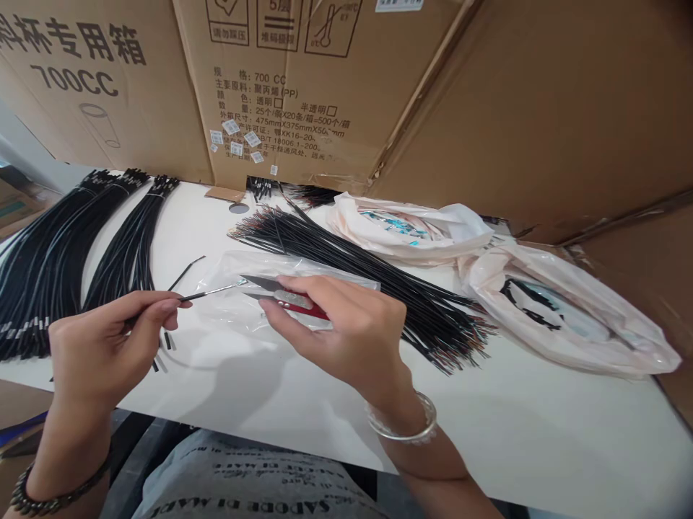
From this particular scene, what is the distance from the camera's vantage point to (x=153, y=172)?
489mm

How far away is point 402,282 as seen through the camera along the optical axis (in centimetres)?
48.2

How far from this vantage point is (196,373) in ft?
0.942

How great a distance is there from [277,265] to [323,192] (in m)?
0.388

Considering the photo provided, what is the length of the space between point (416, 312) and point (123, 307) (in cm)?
42.2

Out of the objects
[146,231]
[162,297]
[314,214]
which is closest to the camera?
[162,297]

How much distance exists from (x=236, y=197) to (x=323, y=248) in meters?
0.293

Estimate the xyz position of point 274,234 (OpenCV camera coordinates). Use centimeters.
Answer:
(-15.5, -7.3, 47.6)

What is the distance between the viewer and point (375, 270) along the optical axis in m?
0.485

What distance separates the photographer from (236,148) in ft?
1.463

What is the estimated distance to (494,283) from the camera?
0.540 meters

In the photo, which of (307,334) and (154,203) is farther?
(154,203)

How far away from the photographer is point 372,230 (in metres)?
0.480

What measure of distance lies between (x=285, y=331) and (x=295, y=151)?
0.472 meters

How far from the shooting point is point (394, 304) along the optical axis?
0.174m

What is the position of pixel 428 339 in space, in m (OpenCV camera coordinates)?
(0.129, 0.178, 0.443)

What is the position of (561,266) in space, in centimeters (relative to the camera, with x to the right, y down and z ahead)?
(38.3, 1.7, 57.0)

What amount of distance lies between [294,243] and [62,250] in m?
0.432

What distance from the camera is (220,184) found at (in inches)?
20.85

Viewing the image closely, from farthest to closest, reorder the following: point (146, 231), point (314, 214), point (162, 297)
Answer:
point (314, 214) → point (146, 231) → point (162, 297)

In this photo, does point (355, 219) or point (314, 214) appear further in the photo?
point (314, 214)

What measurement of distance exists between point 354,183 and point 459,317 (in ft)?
1.297

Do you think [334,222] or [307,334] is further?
[334,222]
